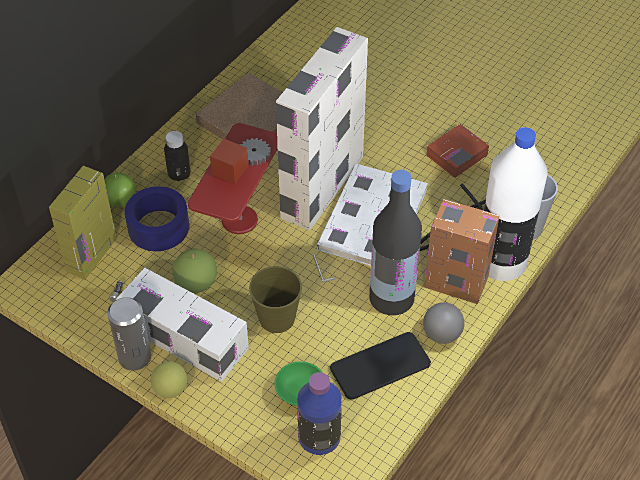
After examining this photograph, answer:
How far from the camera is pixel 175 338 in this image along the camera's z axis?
189.0 centimetres

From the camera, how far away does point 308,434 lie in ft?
5.85

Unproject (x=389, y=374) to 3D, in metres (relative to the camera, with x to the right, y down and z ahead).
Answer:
(0.110, 0.214, 1.905)

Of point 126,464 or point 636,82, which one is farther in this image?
point 126,464

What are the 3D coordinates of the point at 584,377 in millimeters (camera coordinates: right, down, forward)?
(654, 340, 2968)

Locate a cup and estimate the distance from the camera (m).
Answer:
(276, 293), 1.980 m

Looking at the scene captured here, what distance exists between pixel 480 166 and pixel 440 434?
2.954 feet

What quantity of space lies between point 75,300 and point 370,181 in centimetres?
55.9

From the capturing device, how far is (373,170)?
216.6 centimetres

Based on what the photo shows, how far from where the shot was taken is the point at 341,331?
1.97 meters

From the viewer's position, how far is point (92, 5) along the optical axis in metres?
2.02

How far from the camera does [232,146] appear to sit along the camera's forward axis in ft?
6.50

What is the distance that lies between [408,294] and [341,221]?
211 mm

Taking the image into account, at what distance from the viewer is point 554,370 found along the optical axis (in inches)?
117.34

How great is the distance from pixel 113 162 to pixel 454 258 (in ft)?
2.42

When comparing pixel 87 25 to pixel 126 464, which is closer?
pixel 87 25

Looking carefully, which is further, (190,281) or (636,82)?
(636,82)

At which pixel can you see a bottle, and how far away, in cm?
(176, 156), 212.3 cm

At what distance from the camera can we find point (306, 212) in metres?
2.06
